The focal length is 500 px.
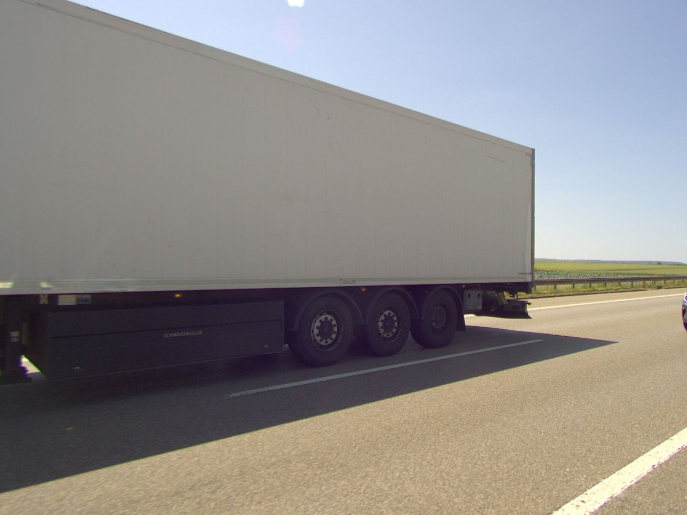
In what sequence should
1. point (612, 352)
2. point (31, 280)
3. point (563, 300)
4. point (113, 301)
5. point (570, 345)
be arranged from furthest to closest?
point (563, 300)
point (570, 345)
point (612, 352)
point (113, 301)
point (31, 280)

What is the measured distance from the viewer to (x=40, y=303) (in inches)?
211

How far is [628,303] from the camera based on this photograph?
61.8 feet

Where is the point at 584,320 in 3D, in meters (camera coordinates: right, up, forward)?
(6.34, -1.60, 12.90)

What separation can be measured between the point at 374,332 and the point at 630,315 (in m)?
10.2

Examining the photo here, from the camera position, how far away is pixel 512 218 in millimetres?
10358

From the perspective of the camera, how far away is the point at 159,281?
18.5 feet

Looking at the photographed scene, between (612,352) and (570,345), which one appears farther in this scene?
(570,345)

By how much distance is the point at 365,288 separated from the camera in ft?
27.2

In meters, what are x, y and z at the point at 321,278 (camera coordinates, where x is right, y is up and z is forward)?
(-0.30, -0.29, 7.10)

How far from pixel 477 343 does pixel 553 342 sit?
1.53 meters

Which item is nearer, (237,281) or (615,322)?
(237,281)

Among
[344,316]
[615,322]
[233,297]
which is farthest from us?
[615,322]

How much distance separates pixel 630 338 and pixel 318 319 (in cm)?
660

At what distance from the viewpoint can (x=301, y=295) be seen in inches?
297

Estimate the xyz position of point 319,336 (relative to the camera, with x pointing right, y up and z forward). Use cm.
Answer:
(-34, -113, 741)

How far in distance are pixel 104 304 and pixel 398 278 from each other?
4.33m

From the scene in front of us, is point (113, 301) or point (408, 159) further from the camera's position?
point (408, 159)

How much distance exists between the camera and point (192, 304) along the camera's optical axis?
636 centimetres

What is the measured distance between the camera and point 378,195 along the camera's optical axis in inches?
310

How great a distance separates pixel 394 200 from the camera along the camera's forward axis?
319 inches

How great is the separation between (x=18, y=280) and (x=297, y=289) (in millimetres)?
3624

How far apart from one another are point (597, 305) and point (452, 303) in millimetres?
11287
